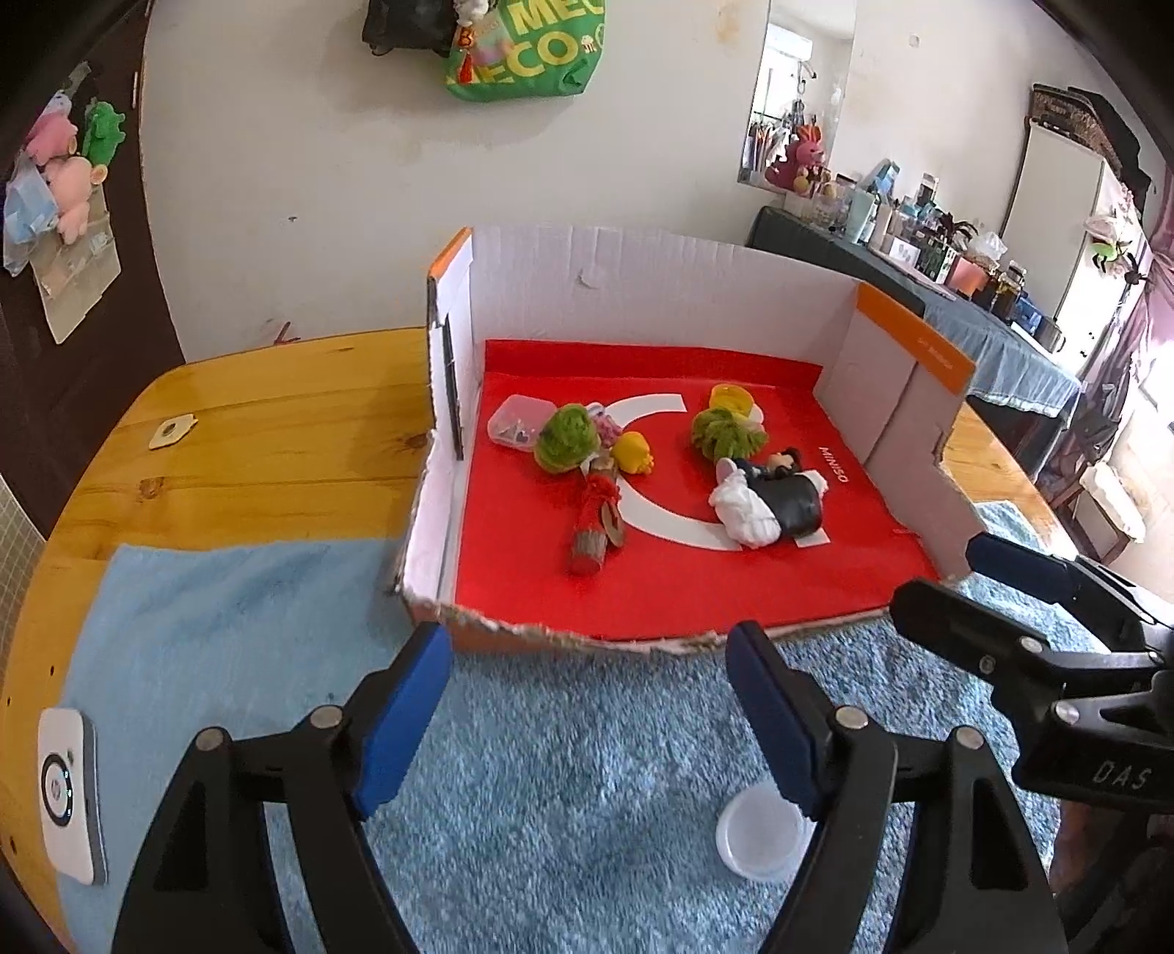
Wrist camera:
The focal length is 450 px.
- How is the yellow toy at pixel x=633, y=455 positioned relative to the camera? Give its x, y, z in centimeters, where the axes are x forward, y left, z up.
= 23.6, -2.4, 2.9
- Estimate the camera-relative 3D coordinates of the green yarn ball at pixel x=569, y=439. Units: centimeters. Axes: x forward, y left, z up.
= 22.2, 1.0, 3.5
